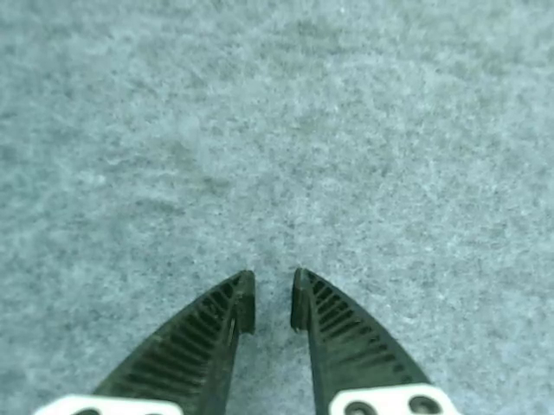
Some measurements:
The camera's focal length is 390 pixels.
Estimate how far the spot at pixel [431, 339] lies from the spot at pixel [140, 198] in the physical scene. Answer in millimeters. The segment joining the spot at pixel [140, 198] and the spot at pixel [431, 339] has a length of 133 millimeters.
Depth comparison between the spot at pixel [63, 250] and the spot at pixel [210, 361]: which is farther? In this photo, of the spot at pixel [63, 250] and the spot at pixel [210, 361], the more distant one is the spot at pixel [63, 250].
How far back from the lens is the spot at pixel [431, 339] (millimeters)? Seen from the camera, the spot at pixel [431, 339] lies at a depth of 163 millimeters.
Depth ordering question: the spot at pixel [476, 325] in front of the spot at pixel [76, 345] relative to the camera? no
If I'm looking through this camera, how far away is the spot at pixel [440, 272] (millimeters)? The photo places the spot at pixel [440, 272] at a depth of 169 millimeters.
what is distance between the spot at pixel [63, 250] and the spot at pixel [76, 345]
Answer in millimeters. Taking depth into account, the spot at pixel [63, 250] and the spot at pixel [76, 345] are 37 millimeters apart.
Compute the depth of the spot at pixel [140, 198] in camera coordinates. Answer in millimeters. The distance between the lens and the spot at pixel [140, 198] is 158 millimeters.
